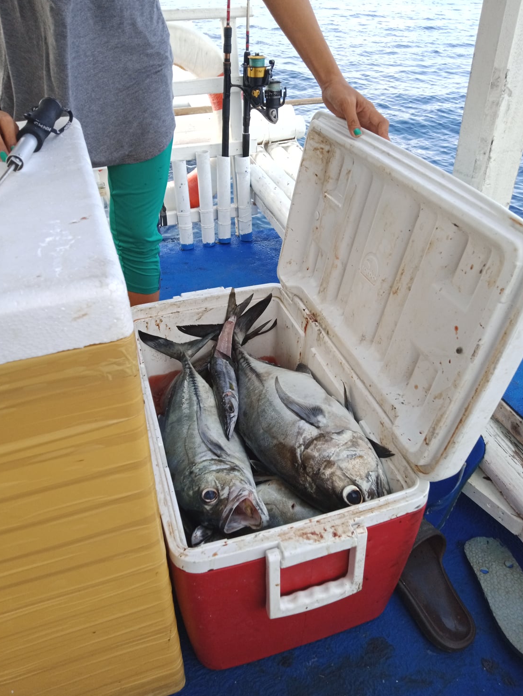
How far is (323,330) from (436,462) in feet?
2.35

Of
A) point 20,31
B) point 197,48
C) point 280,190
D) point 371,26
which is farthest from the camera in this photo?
point 371,26

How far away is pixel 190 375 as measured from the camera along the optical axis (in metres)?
1.87

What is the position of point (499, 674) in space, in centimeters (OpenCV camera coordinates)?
(69, 95, 145)

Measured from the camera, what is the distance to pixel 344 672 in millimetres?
1459

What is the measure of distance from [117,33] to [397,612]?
2.10 metres

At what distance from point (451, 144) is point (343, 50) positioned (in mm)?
8616

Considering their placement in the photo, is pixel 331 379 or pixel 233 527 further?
pixel 331 379

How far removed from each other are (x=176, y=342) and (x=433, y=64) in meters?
15.1

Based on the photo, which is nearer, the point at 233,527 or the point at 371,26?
the point at 233,527

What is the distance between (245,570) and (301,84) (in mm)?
12664

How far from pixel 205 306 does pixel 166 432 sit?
0.61 m

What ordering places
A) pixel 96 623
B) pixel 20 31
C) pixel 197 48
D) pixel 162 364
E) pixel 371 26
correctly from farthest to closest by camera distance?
pixel 371 26 > pixel 197 48 > pixel 162 364 > pixel 20 31 > pixel 96 623

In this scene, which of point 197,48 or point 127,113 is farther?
point 197,48

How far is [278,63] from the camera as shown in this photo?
13.5m

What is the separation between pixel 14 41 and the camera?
160cm

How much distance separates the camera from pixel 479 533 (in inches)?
72.3

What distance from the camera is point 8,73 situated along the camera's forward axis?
1.68 m

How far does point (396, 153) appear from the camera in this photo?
4.55 feet

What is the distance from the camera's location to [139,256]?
2128 mm

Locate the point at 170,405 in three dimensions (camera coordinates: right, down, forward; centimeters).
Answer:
(-34, 21, 183)

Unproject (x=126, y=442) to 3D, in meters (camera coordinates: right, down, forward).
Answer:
(-0.21, 0.15, 0.77)

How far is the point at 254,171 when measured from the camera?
3.84 meters
